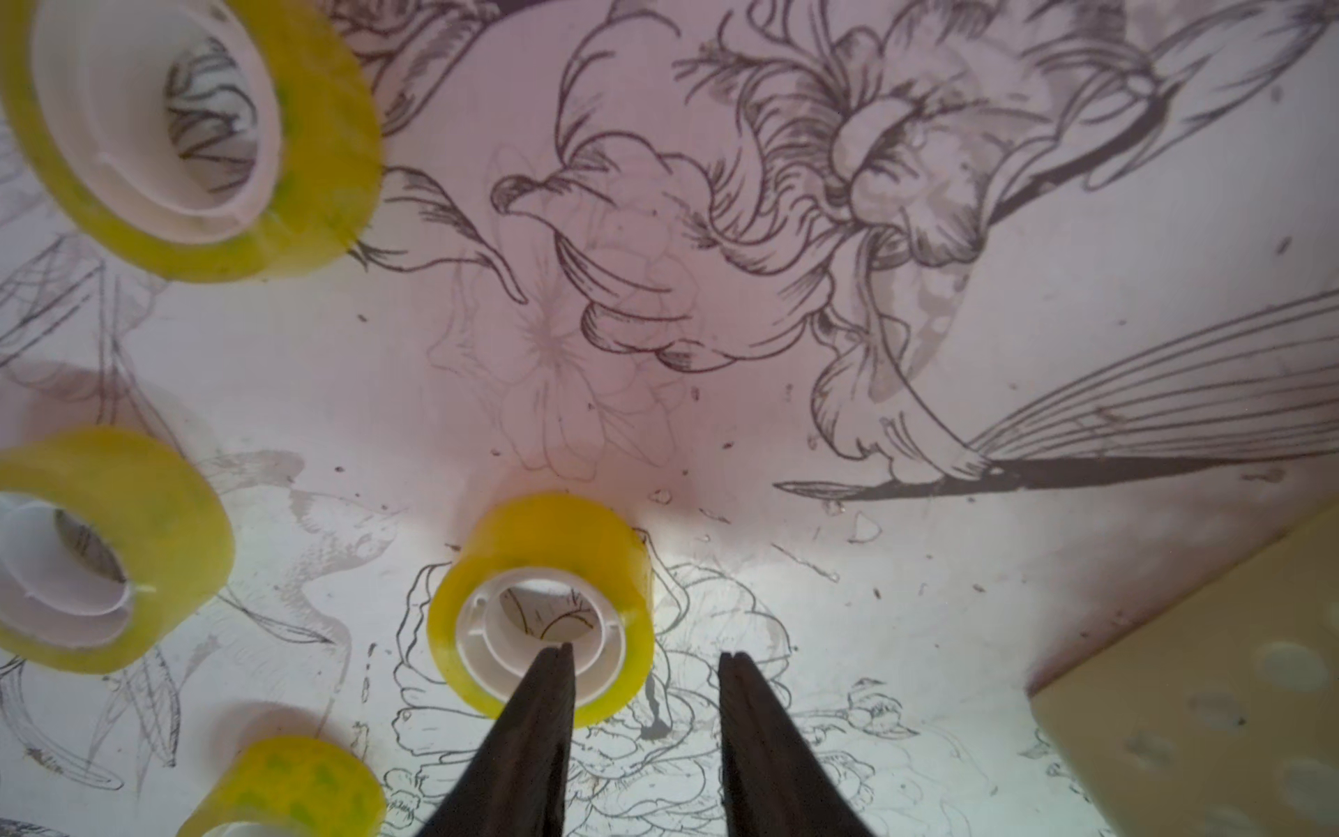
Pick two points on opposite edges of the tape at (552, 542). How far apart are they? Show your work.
Real span ≈ 4.4 cm
Edges: (434, 595), (652, 619)
Apparent span = √((652 − 434)² + (619 − 595)²) = 219 px
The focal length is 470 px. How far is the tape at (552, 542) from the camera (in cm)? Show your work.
Depth = focal length × real span ÷ apparent span = 470 × 4.4 ÷ 219 = 9.4 cm
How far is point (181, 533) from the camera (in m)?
0.102
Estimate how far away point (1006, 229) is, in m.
0.088
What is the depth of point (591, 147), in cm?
8.5
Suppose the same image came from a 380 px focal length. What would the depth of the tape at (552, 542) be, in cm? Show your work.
Depth = focal length × real span ÷ apparent span = 380 × 4.4 ÷ 219 = 7.6 cm
